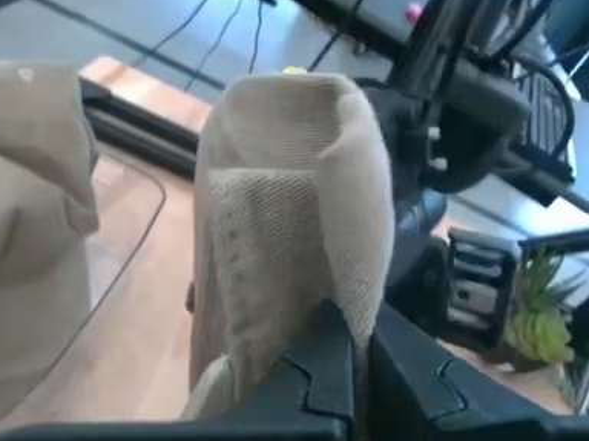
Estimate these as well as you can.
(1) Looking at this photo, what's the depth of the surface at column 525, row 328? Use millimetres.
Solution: roughly 556 mm
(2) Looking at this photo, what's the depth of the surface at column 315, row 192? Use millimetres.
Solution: roughly 103 mm
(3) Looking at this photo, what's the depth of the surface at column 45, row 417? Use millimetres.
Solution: roughly 372 mm
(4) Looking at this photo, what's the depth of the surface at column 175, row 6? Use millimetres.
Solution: roughly 2873 mm
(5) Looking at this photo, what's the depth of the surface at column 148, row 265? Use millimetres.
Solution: roughly 507 mm
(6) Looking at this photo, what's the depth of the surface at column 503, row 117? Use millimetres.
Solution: roughly 287 mm
